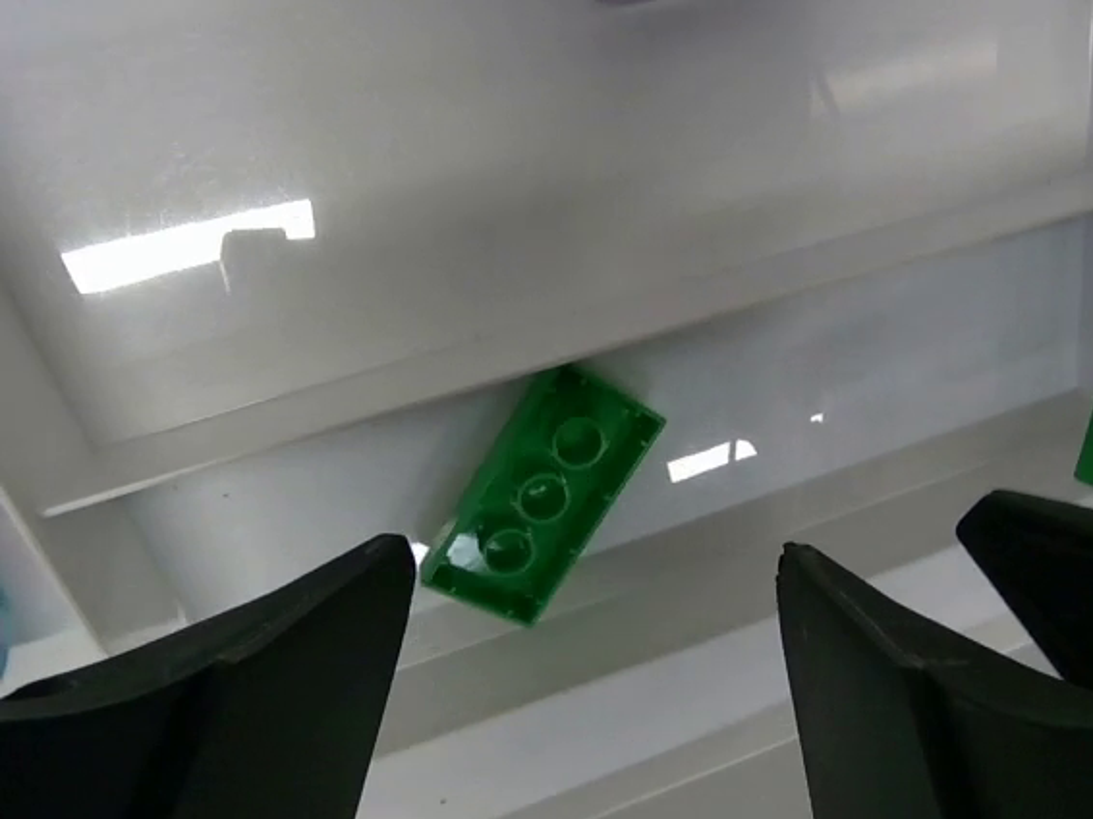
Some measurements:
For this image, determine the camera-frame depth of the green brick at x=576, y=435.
18.2 centimeters.

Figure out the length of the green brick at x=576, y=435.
6.4 centimeters.

